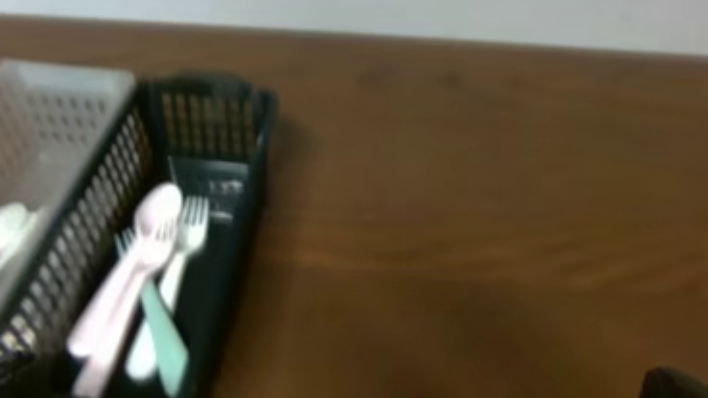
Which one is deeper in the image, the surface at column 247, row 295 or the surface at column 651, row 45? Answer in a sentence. It would be the surface at column 651, row 45.
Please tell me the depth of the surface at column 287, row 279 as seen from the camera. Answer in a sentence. That's 496mm.
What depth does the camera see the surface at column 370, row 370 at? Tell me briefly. Close to 445mm.
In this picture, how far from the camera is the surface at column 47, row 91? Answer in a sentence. It's 528mm away.
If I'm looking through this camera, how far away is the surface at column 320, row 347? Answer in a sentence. It's roughly 457mm from the lens.
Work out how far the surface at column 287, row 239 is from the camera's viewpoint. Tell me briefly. Depth: 524mm.
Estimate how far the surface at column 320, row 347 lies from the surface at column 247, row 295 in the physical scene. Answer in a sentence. It's about 72mm.
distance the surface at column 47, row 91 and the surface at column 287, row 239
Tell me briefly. approx 245mm
